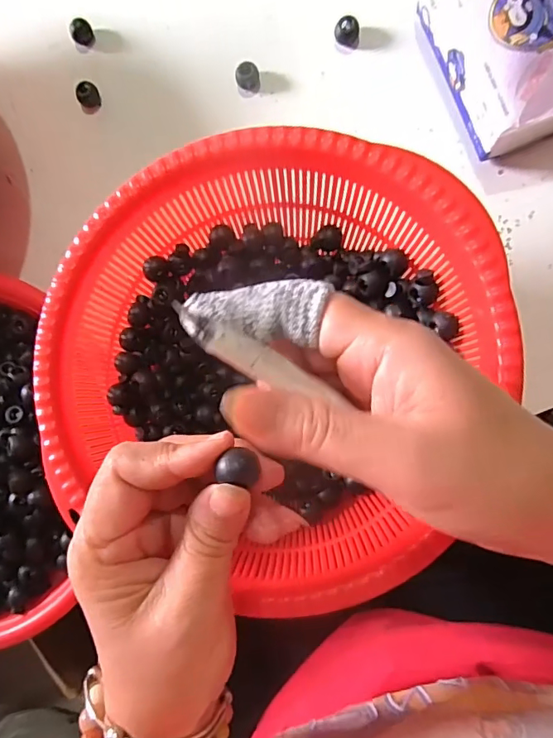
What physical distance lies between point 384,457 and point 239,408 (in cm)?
4.5

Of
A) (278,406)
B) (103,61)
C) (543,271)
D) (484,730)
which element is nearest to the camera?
(278,406)

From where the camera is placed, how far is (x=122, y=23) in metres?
0.35

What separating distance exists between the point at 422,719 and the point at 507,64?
330mm

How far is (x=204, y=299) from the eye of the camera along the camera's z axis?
0.18 meters

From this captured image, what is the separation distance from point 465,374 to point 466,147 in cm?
22.3

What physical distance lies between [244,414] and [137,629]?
3.41 inches

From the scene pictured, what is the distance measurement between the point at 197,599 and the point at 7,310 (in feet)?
0.88

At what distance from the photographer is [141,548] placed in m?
0.17

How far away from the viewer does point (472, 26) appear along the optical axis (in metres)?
0.29

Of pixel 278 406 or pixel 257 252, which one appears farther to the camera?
pixel 257 252

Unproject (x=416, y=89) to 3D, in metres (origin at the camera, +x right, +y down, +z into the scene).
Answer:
(0.089, -0.178, 0.330)

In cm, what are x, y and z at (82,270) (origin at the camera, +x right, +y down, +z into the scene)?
(-10.4, -5.2, 25.7)

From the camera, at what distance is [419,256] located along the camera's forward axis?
272 millimetres

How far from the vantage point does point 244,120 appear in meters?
0.34

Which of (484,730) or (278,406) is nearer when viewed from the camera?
(278,406)

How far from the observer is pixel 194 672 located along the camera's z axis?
162 mm

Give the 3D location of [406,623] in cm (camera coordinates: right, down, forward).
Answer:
(9.1, 17.9, 33.4)

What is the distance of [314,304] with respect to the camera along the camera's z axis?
0.551 feet

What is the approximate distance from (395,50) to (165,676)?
0.37 m

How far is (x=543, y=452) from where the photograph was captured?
0.489ft

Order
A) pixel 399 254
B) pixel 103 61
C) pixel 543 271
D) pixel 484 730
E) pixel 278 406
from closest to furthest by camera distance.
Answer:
pixel 278 406
pixel 484 730
pixel 399 254
pixel 543 271
pixel 103 61

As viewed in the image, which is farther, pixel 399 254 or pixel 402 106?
pixel 402 106
